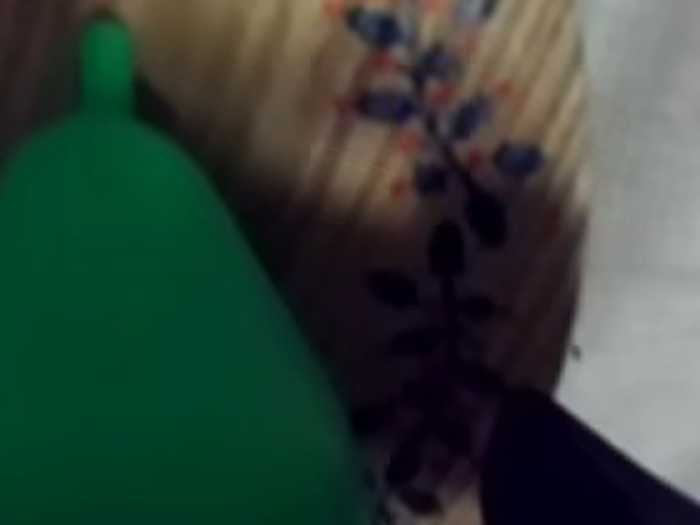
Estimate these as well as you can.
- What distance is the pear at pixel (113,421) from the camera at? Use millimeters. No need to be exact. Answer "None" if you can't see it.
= 92
